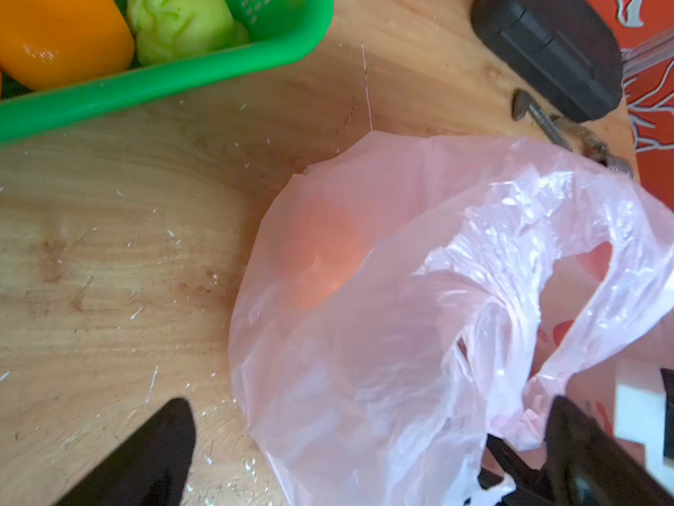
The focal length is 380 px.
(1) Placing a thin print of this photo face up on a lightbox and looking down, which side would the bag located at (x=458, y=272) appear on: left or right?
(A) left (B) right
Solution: B
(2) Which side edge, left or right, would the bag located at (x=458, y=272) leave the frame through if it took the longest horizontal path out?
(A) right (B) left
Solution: B
